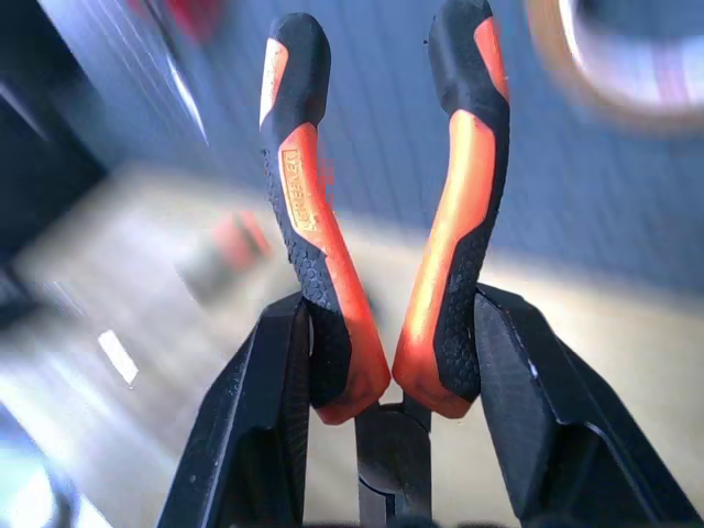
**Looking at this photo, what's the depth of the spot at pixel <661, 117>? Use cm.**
Approx. 18.6cm.

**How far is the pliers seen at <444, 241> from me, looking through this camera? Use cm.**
Approx. 8.6cm.

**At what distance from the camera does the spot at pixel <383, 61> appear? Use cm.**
Approx. 25.8cm.

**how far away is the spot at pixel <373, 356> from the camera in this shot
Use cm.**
Approx. 8.3cm.

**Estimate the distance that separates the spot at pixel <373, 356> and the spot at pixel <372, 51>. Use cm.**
Approx. 22.6cm.

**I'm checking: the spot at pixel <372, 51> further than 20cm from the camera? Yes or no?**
Yes.

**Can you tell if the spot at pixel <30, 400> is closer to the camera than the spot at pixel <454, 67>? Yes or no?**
No.

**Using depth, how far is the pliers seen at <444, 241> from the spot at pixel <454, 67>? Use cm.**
Approx. 3.8cm.

